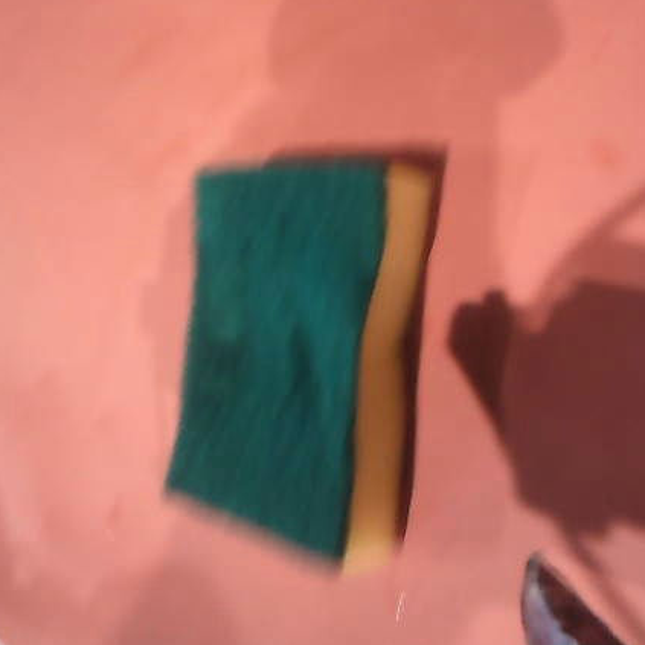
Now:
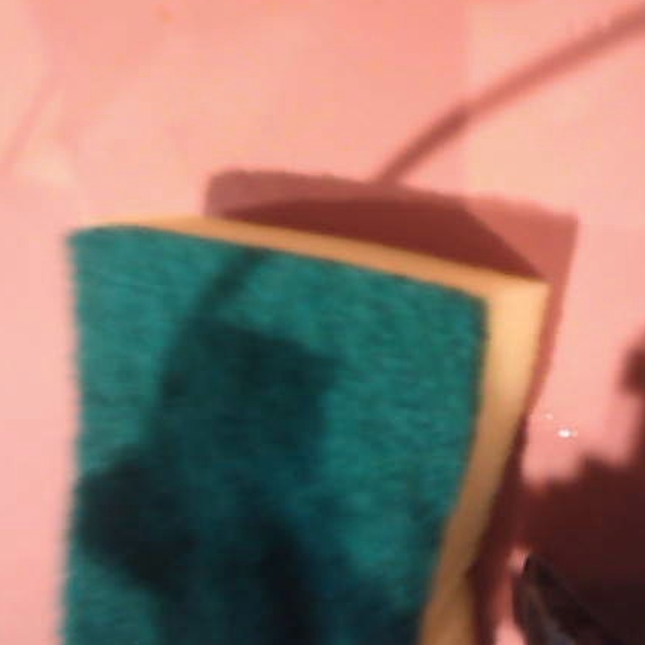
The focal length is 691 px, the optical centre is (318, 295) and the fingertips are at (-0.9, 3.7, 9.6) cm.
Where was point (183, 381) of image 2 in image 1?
[250, 244]
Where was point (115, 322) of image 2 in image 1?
[217, 217]
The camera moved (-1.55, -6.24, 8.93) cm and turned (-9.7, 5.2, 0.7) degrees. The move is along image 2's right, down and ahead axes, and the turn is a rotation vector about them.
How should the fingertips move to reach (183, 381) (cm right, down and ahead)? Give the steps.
Same point in image 1: (250, 244)
Lens distortion: small
Corrected for the turn = (250, 244) rotated by (9.7, -5.2, -0.7) degrees = (182, 123)
Disparity in y = 123 − 381 = -258 px
Pixels from centre = 123 − 295 = -172 px
Depth = (focal length × move down − pixels from centre × move ahead) / disparity = (691 × (-6.24) − (-172) × 8.93) / (-258) = (-4311.84 − (-1535.96)) / (-258) = -2775.88 / (-258) = 10.8 cm
Right of the camera = (x − centre x) × depth / focal length = (183 − 318) × 10.8 / 691 = -2.1 cm
Down from the camera = (y − centre y) × depth / focal length = (381 − 295) × 10.8 / 691 = 1.3 cm
Offset = (right, down, depth) − fingertips = (-2.1, 1.3, 10.8) − (-0.9, 3.7, 9.6) = (-1.2, -2.4, 1.2) cm
Between the fingers? no
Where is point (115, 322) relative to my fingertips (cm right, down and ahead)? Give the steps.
Same point in image 1: (217, 217)
Lens distortion: small
Corrected for the turn = (217, 217) rotated by (9.7, -5.2, -0.7) degrees = (145, 94)
Disparity in y = 94 − 322 = -228 px
Pixels from centre = 94 − 295 = -201 px
Depth = (focal length × move down − pixels from centre × move ahead) / disparity = (691 × (-6.24) − (-201) × 8.93) / (-228) = (-4311.84 − (-1794.93)) / (-228) = -2516.91 / (-228) = 11.0 cm
Right of the camera = (x − centre x) × depth / focal length = (115 − 318) × 11.0 / 691 = -3.2 cm
Down from the camera = (y − centre y) × depth / focal length = (322 − 295) × 11.0 / 691 = 0.4 cm
Offset = (right, down, depth) − fingertips = (-3.2, 0.4, 11.0) − (-0.9, 3.7, 9.6) = (-2.3, -3.3, 1.4) cm
Between the fingers? no
